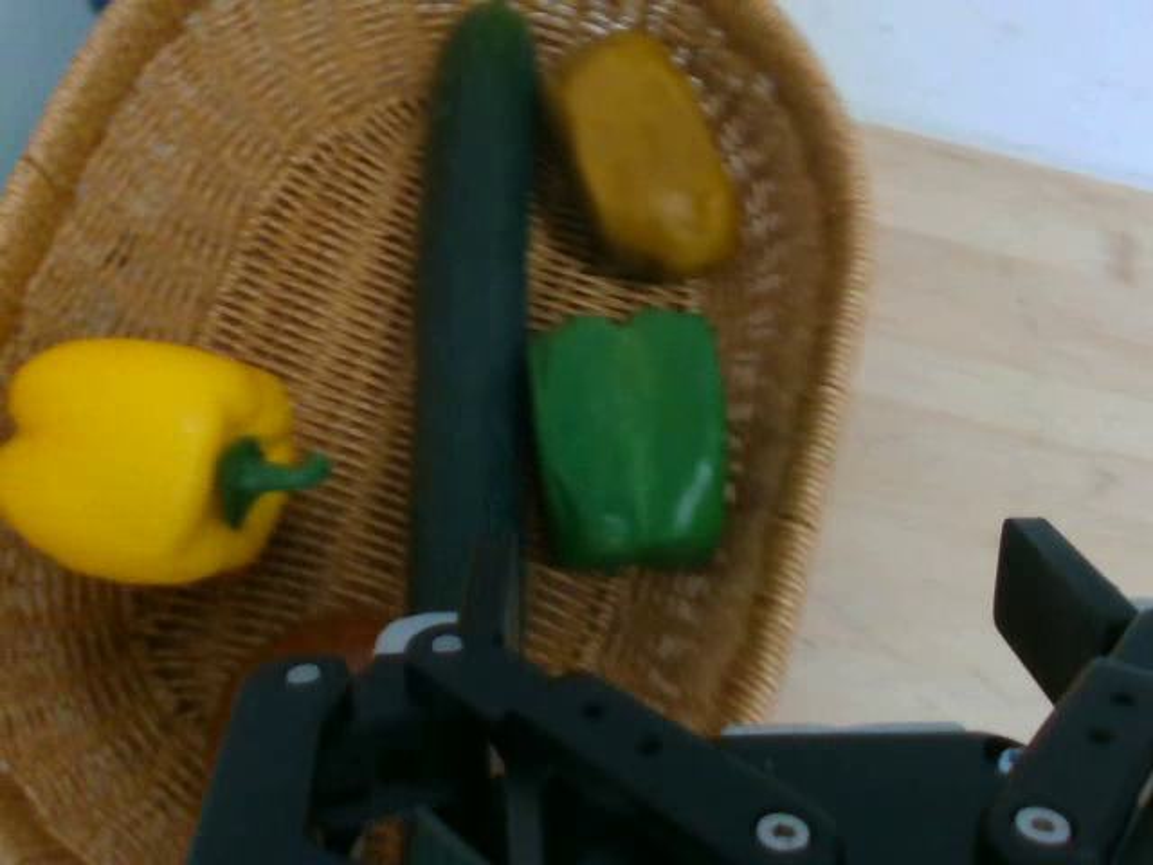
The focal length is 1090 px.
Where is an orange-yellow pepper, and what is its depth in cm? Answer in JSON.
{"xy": [645, 155], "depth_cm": 38.2}
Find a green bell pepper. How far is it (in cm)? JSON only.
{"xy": [631, 444], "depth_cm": 33.4}
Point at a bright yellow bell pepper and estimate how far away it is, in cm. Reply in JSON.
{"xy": [136, 458], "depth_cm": 31.9}
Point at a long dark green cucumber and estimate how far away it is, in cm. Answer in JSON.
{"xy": [472, 309], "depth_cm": 36.5}
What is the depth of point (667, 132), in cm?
38.3
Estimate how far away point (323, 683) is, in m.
0.127
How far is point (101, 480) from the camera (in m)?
0.319
